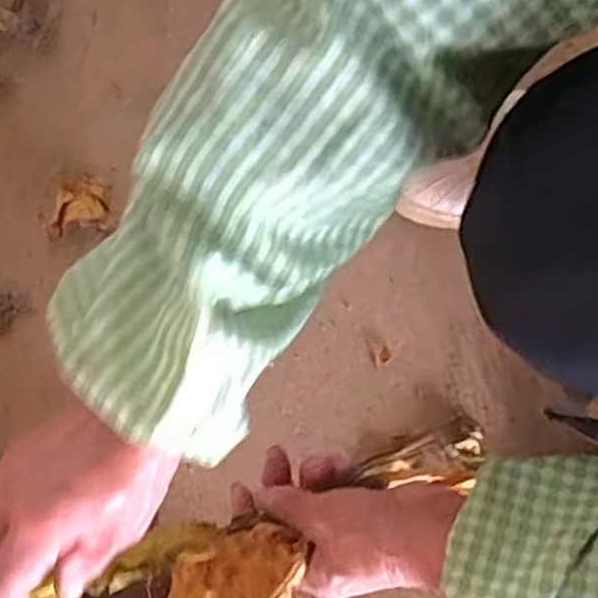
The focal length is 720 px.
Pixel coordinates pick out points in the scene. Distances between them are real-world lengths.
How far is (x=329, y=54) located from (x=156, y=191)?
0.08 m

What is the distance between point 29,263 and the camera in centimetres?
49.3

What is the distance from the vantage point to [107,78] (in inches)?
21.27

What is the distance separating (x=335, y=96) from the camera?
0.878ft

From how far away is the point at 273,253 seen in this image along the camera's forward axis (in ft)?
0.96

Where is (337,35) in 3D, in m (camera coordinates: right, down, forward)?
(0.010, -0.088, 0.259)

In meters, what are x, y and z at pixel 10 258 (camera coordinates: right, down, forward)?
(-0.208, -0.030, 0.490)

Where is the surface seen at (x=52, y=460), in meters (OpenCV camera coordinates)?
(-0.105, 0.069, 0.289)

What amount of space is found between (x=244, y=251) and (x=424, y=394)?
28.1 cm

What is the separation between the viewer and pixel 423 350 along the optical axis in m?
0.55

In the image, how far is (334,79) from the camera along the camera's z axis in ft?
0.87

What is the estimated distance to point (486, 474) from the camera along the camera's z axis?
350 millimetres

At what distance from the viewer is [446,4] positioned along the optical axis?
25.2 centimetres

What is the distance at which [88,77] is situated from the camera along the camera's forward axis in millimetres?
537
